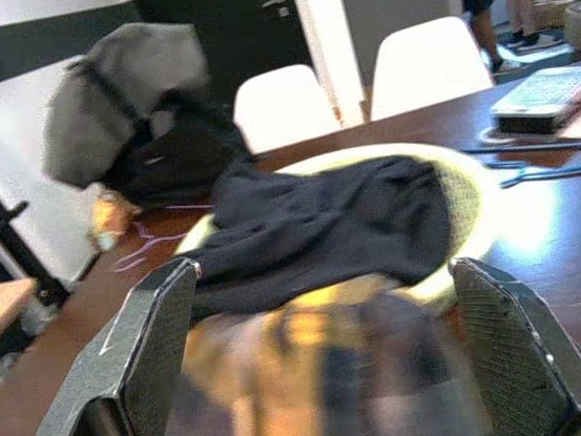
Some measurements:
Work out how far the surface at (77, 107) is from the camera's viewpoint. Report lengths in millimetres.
668
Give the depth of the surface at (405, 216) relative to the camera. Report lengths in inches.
15.1
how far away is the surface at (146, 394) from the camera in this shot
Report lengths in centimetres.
7.4
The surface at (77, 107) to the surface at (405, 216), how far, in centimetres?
55.1
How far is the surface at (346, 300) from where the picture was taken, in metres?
0.275
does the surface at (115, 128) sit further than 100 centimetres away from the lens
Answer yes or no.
no
